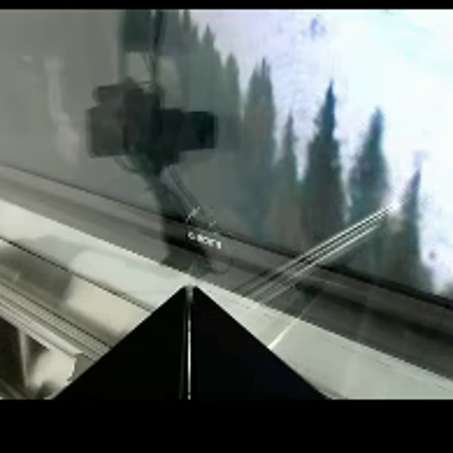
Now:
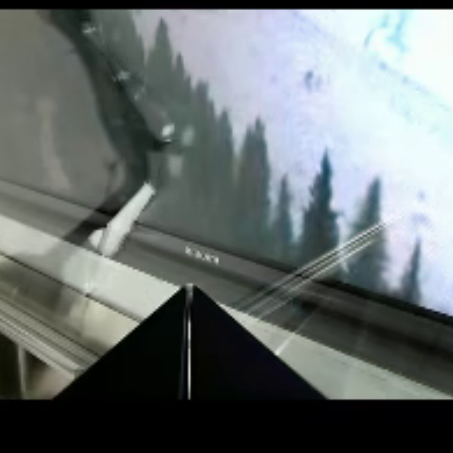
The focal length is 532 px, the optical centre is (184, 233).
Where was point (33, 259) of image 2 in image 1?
[36, 244]
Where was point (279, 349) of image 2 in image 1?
[282, 335]
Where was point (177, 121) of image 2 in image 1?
moved
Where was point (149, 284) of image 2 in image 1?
[151, 270]
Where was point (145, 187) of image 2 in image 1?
moved
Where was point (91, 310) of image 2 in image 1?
[93, 295]
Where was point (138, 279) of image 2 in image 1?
[140, 265]
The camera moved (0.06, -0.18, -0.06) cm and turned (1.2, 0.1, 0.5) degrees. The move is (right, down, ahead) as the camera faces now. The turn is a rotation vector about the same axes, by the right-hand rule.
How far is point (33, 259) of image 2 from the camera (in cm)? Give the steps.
Same point in image 1: (36, 244)
Lens distortion: small
With the camera's turn undone = (36, 244) rotated by (-1.2, -0.1, -0.5) degrees = (35, 256)
Shift in y = 256 − 259 = -3 px, too small to triangulate
Depth ≈ 54.3 cm
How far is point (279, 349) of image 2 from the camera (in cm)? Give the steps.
Same point in image 1: (282, 335)
Lens distortion: small
With the camera's turn undone = (282, 335) rotated by (-1.2, -0.1, -0.5) degrees = (282, 346)
Shift in x = 282 − 279 = 3 px, too small to triangulate
Depth ≈ 35.1 cm
